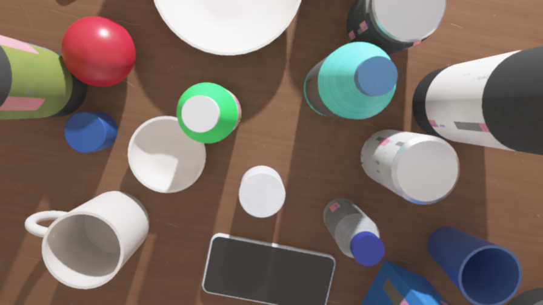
Say whether the cup at (x=481, y=270) is located less than 30 inches from the camera that shot this. Answer: Yes.
The mug at (x=91, y=239) further away than the bottle at (x=208, y=112)? Answer: Yes.
I want to know how far point (x=229, y=276) is from the camera. Reply in plain English. Answer: 20 inches from the camera.
So which is further, the can at (x=411, y=164) or point (x=349, y=37)? Reply in plain English. Answer: My answer is point (x=349, y=37).
How far away does point (x=75, y=218) sit from the point where this was shot? Reply in plain English. Answer: Maybe 18 inches.
